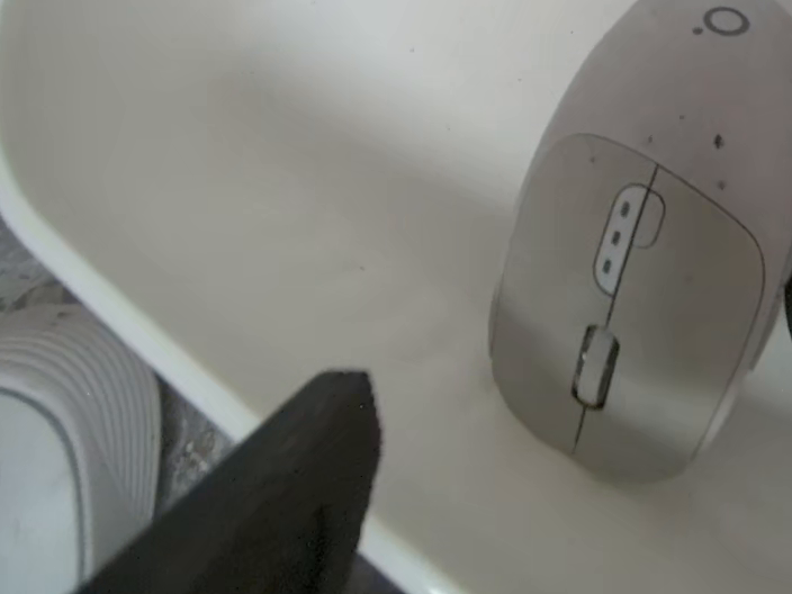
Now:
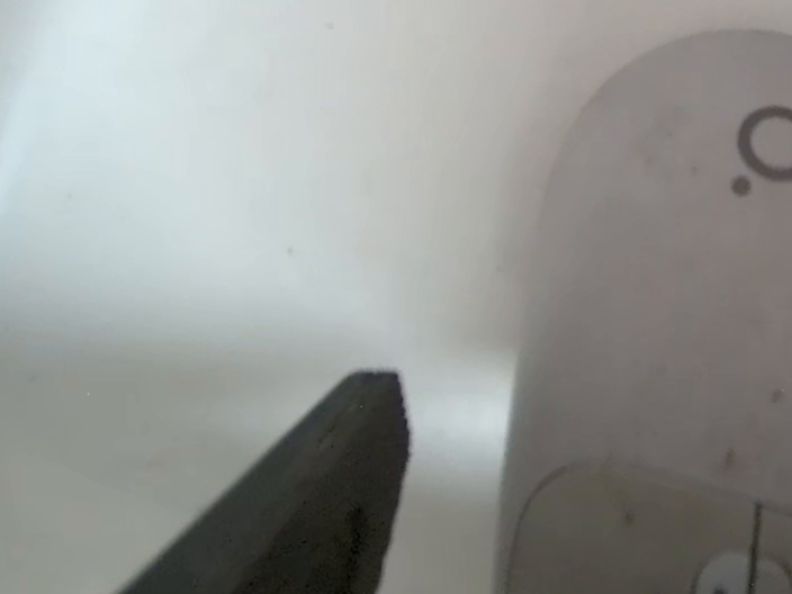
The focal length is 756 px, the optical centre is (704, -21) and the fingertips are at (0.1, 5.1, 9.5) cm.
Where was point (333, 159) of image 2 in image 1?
[445, 4]
